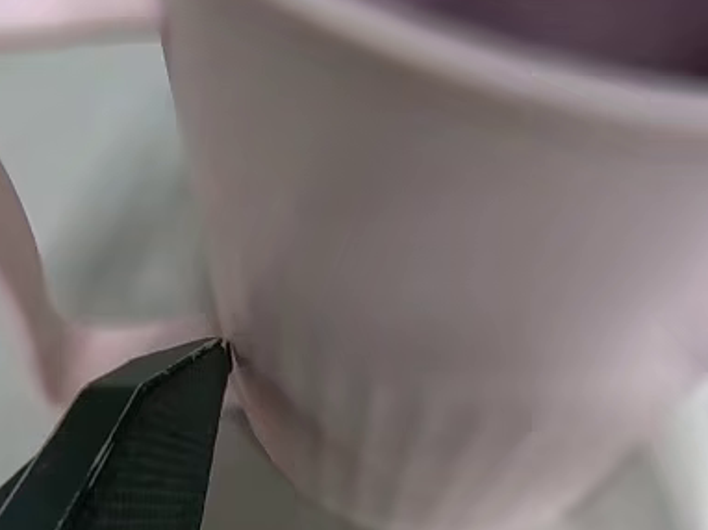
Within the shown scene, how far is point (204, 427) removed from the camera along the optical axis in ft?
0.290

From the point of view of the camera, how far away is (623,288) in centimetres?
6.7

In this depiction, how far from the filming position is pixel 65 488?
64 millimetres

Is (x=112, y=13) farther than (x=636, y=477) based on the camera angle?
No

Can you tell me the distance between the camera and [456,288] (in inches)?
2.46

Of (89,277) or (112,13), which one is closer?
(112,13)

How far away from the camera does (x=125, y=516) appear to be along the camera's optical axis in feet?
0.226

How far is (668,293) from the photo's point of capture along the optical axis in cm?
7.0

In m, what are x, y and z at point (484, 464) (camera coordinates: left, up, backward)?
(-0.017, -0.026, -0.093)

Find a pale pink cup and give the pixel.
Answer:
[527,212]

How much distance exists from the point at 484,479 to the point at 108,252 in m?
0.079

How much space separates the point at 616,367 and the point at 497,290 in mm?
21

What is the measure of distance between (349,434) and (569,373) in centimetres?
3.0

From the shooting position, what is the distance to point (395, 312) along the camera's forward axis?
0.068 metres

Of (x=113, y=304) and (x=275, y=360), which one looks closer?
(x=275, y=360)

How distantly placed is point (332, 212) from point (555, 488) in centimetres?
6.4

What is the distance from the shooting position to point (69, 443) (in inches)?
2.70

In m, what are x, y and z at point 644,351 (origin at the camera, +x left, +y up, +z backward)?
(-0.030, -0.009, -0.074)
